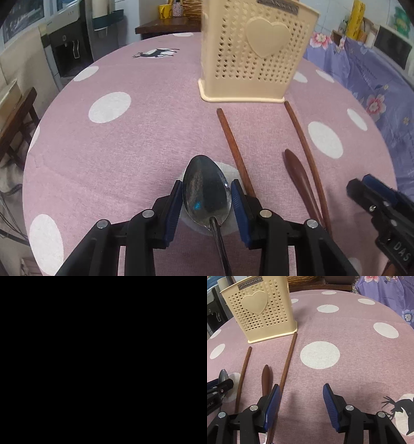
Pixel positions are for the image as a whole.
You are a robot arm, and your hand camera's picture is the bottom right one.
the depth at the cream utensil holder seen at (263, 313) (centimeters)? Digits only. 21.0
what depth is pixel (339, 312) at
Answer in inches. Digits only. 12.1
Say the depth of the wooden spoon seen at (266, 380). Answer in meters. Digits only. 0.170
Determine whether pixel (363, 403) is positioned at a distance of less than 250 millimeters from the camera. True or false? True
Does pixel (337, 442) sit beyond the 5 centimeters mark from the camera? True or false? True
